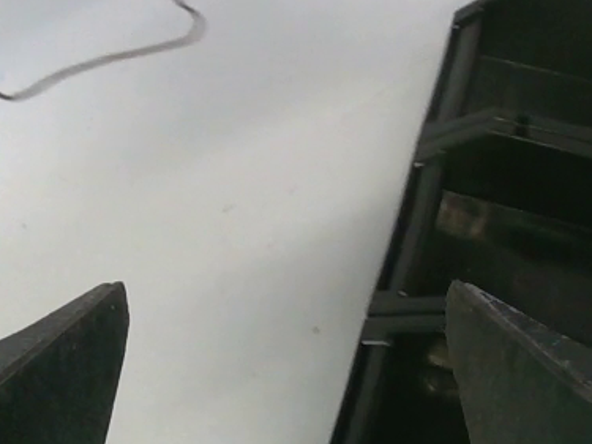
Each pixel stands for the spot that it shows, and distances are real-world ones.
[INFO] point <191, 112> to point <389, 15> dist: 177 mm
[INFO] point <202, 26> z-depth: 501 mm
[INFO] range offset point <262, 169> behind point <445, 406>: 76 mm
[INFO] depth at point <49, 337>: 106 mm
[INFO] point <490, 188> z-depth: 405 mm
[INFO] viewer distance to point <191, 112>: 465 mm
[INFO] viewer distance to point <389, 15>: 496 mm
